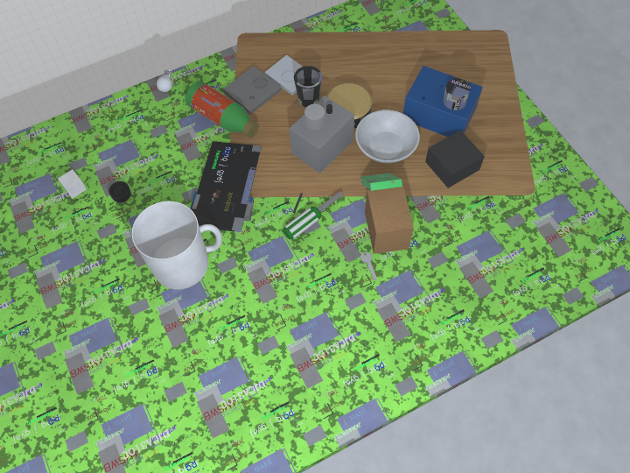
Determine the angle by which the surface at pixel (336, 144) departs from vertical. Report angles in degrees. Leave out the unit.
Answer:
0
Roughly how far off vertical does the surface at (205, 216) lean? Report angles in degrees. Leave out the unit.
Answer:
81
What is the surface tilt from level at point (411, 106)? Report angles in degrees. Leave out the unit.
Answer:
90
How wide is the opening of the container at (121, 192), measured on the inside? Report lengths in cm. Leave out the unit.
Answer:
3.2
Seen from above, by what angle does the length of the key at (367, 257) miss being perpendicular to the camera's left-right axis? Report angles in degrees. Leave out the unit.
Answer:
24
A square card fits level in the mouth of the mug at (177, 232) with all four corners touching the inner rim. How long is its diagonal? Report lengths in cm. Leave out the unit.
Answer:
9.7
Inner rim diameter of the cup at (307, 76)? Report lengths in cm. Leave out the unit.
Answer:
4.4
